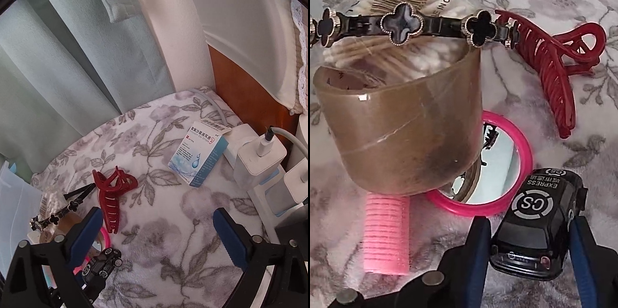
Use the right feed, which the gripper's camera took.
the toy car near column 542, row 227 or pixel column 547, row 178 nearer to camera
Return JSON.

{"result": "toy car near column 542, row 227"}

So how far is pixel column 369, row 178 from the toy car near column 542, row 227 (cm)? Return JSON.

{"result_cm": 8.2}

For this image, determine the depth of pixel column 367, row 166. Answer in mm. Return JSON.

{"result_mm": 127}

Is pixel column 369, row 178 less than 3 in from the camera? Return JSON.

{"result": false}

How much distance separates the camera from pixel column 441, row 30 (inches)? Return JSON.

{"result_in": 4.4}

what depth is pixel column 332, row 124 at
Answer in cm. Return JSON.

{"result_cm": 12.3}

